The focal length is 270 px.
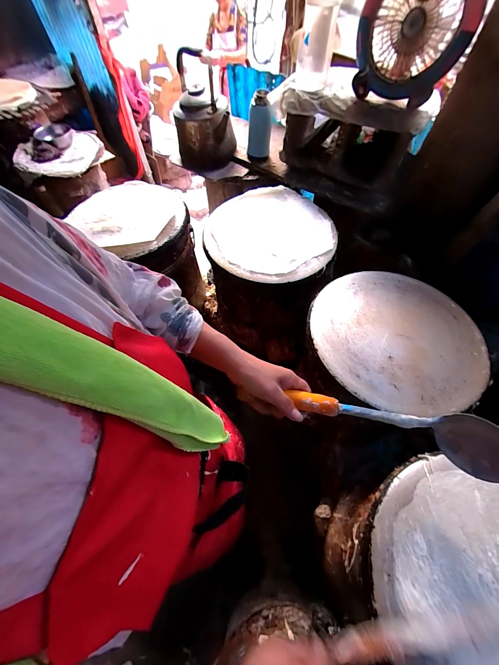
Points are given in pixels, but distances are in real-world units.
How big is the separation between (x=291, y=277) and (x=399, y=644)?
634 mm

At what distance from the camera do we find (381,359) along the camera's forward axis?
54.1 centimetres

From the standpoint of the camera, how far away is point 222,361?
37.3 cm

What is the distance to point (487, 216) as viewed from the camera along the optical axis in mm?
734

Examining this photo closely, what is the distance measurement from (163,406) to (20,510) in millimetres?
104

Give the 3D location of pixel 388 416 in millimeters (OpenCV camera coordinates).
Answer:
(191, 115, 366)

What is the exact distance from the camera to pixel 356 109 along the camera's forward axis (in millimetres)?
773

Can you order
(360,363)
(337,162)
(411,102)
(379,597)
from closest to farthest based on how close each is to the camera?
(379,597) < (360,363) < (411,102) < (337,162)

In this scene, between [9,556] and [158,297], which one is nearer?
[9,556]

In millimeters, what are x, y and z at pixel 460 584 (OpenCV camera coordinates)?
(288, 344, 363)

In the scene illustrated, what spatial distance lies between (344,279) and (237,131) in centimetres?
116.7

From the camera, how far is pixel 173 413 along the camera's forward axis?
239 millimetres

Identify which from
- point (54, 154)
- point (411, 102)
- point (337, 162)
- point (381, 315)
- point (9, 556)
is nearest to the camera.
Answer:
point (9, 556)

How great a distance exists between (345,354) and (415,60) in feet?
2.622

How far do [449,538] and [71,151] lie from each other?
2634 millimetres

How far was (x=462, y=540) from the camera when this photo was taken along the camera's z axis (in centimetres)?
39.0

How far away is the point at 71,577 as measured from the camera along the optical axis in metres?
0.163

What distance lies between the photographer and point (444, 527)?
0.399 metres

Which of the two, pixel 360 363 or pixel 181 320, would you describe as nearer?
pixel 181 320

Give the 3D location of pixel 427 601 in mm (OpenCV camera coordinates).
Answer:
(240, 363, 358)

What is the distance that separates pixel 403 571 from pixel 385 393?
26.3 cm

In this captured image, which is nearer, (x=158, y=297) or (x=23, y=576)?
(x=23, y=576)

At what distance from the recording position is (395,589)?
1.206ft
